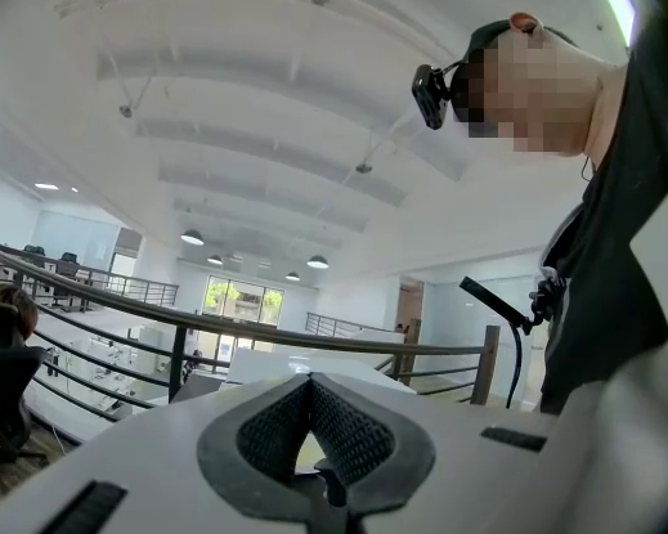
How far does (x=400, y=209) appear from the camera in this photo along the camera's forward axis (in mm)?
4095

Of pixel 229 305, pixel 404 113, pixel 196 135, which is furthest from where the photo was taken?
pixel 229 305

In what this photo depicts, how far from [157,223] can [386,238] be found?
5.744 m

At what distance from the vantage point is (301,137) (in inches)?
112.11

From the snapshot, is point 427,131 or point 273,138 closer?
point 427,131

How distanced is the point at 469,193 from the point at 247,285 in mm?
6020

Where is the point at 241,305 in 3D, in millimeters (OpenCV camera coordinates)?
(-2881, 1207, 5571)

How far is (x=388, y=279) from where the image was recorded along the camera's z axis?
4.565 m

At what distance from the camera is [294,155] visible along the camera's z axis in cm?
327.2

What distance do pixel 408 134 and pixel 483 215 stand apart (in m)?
1.583

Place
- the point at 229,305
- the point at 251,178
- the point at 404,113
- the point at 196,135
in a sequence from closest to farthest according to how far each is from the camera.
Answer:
the point at 404,113 < the point at 196,135 < the point at 251,178 < the point at 229,305

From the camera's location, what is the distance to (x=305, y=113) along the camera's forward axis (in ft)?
7.885

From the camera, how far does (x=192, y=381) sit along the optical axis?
657mm

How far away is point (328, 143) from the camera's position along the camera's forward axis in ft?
9.680

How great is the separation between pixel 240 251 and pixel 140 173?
3.603 meters

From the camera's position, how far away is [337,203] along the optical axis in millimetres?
4456

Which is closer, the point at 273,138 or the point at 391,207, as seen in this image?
the point at 273,138

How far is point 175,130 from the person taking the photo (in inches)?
95.61

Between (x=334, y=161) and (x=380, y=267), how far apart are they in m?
2.388

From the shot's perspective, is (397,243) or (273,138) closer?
(273,138)

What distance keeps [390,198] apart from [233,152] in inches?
128.30

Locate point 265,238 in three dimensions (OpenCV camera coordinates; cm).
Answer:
(-213.0, -90.8, 583.9)

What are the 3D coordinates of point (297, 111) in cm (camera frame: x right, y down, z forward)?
(-46.2, -225.7, 235.8)
